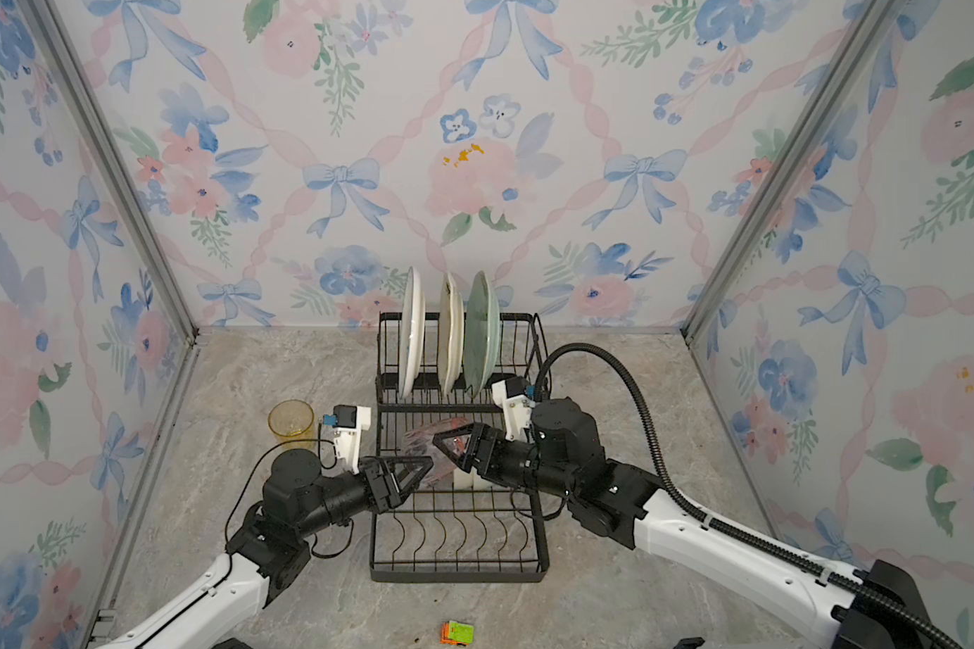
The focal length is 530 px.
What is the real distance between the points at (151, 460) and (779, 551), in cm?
103.5
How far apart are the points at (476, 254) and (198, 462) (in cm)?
69.9
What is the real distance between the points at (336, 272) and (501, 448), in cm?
63.0
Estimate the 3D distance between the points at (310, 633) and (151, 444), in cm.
53.7
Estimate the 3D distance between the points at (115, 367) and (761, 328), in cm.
124.1
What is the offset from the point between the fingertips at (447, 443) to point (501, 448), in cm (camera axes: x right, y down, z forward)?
6.4, -0.4, -8.2
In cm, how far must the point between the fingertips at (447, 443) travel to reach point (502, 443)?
10.4
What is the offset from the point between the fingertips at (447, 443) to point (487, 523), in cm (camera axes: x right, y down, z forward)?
8.1, 15.8, 15.9
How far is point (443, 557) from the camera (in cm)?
89.3
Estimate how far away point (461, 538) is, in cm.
90.5
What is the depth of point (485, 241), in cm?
108.5
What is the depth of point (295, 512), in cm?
60.5
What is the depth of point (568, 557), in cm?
89.7
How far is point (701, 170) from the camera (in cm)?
96.8
